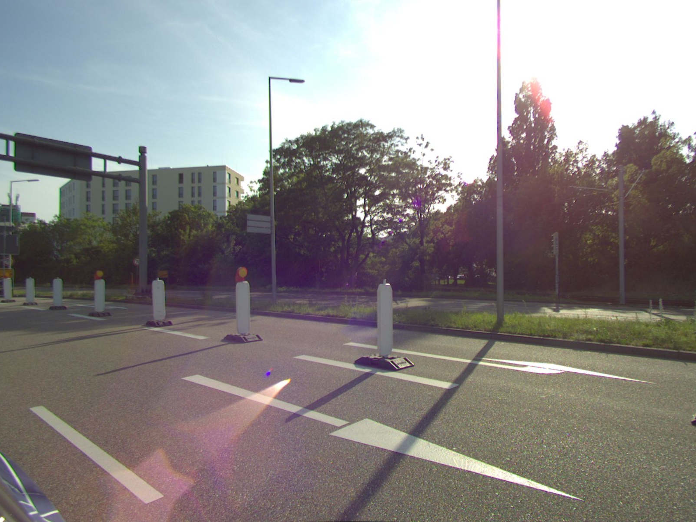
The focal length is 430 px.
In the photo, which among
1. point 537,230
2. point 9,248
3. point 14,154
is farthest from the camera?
point 537,230

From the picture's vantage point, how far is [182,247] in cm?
4757

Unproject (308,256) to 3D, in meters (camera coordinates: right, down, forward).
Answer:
(-3.21, -0.35, 35.80)

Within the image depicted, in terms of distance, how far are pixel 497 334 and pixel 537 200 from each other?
105ft

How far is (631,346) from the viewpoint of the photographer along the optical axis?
6918mm

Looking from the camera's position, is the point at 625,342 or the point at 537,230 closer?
the point at 625,342

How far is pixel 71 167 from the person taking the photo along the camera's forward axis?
62.6 ft

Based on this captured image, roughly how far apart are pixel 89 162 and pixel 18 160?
2693 millimetres

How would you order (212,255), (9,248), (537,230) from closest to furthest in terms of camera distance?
(9,248), (537,230), (212,255)

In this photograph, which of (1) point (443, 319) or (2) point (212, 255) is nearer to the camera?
(1) point (443, 319)

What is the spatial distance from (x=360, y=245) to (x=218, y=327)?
931 inches

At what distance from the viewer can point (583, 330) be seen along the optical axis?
26.7ft

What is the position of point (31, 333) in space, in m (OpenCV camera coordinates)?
(-7.71, 1.72, 10.77)

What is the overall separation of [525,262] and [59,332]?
110 feet

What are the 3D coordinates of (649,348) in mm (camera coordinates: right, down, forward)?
(4720, 1326, 6680)

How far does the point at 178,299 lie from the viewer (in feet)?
64.2

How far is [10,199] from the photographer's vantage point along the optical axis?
1324 inches

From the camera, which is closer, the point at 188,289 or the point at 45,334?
the point at 45,334

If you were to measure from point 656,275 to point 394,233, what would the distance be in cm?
1789

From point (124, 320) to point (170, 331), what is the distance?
396 cm

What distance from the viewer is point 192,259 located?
144 ft

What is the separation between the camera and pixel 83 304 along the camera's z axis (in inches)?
830

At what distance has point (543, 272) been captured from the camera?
115 ft
